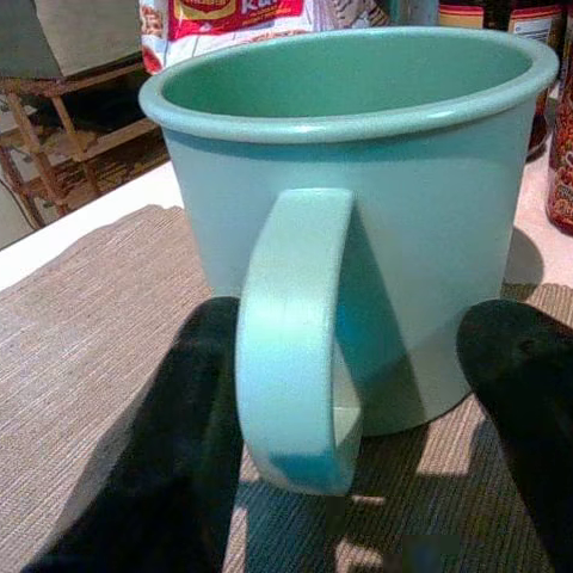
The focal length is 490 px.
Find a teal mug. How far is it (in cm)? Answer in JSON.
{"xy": [347, 161], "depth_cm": 8.0}
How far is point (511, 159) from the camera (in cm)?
9.5
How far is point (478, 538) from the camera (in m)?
0.095
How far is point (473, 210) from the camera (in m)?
0.094
